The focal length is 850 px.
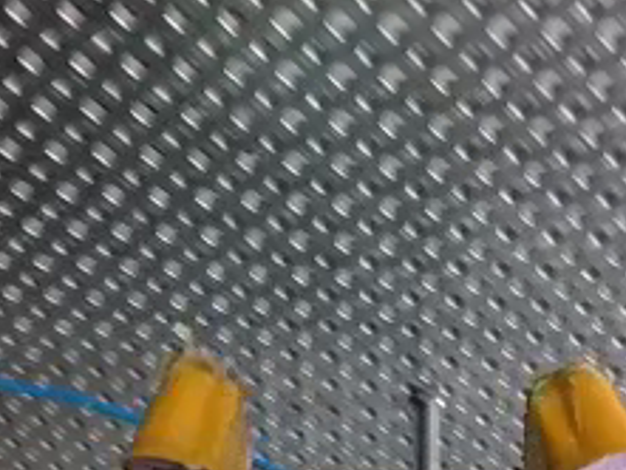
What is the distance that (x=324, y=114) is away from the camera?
0.34m

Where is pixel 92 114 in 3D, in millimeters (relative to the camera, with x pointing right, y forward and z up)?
(-90, 358, 49)

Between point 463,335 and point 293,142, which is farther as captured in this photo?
point 463,335

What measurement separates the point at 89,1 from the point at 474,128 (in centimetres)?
15.4

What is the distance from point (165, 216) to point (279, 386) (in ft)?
0.38

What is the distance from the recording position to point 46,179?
379 millimetres

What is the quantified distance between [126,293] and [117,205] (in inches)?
2.03

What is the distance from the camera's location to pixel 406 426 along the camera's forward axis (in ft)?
1.47

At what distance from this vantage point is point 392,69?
1.080 feet

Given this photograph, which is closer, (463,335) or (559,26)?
(559,26)

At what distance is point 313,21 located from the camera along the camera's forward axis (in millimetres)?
321

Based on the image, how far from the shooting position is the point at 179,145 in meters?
0.36

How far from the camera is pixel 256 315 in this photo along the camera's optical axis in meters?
0.41

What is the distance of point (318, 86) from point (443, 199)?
73mm

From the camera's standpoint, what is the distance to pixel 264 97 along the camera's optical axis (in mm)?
345

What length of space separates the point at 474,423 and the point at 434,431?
0.04 m

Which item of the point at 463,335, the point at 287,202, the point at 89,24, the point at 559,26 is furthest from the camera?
the point at 463,335

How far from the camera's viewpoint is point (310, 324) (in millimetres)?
412

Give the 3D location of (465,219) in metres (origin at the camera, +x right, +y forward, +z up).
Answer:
(0.066, 0.365, 0.007)

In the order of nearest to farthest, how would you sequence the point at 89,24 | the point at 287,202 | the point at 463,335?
the point at 89,24 → the point at 287,202 → the point at 463,335

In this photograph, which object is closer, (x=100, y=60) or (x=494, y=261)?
(x=100, y=60)

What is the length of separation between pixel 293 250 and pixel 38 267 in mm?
122

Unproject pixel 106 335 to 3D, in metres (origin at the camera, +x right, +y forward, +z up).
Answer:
(-0.103, 0.433, -0.050)
